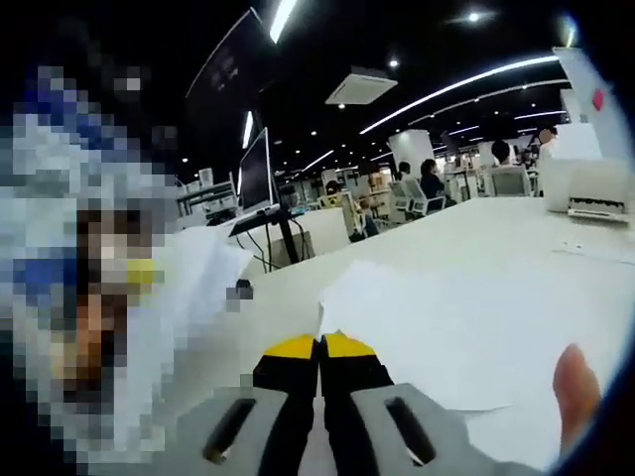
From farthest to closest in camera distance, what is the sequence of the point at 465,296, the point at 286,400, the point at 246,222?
the point at 246,222 → the point at 465,296 → the point at 286,400

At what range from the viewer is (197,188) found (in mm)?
3907

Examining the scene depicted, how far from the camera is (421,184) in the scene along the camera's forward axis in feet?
8.827

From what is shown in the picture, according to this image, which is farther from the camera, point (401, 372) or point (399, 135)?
point (399, 135)

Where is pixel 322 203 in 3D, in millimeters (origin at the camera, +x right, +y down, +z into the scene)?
(58, -463, 2575)

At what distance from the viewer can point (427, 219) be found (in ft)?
1.935

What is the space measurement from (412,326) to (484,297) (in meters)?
0.091

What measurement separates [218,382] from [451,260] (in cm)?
34.2

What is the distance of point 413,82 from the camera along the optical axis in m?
2.694

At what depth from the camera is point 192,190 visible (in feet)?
12.639

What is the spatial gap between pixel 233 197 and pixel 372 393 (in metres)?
4.775

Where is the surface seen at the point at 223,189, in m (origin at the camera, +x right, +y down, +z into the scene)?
(-2.124, -1.147, 4.248)

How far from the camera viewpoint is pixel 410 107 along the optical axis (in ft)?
11.516

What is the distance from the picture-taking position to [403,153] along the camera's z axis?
512.7 centimetres

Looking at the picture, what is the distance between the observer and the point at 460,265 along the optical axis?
24.9 cm

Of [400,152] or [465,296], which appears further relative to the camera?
[400,152]

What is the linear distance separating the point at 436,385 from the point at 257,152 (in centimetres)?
72.2

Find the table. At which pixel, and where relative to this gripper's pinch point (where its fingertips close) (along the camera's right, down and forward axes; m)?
[496,223], offset (0.411, -0.096, 0.231)
